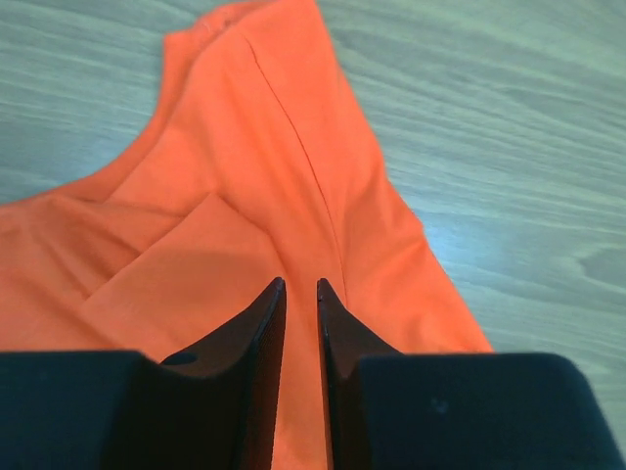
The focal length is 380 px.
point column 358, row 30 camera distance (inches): 8.5
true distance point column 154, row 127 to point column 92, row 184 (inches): 1.7
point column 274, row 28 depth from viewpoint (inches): 7.9
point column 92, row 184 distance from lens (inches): 7.6
